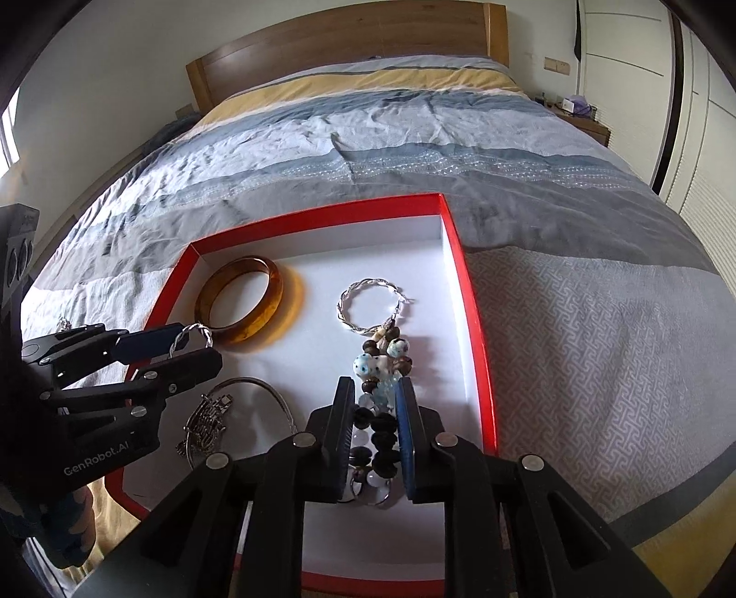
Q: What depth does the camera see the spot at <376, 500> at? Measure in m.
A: The estimated depth of the spot at <376, 500> from the camera is 0.108 m.
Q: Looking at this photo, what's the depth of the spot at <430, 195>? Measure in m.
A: From where the picture was taken, the spot at <430, 195> is about 0.168 m away.
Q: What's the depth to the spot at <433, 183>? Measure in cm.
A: Relative to the camera, the spot at <433, 183> sits at a depth of 26.9 cm.
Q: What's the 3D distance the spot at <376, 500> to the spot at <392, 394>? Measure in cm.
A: The direct distance between the spot at <376, 500> and the spot at <392, 394> works out to 5.1 cm.
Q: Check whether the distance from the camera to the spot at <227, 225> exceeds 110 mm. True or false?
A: true
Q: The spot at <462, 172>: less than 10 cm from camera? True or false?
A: false
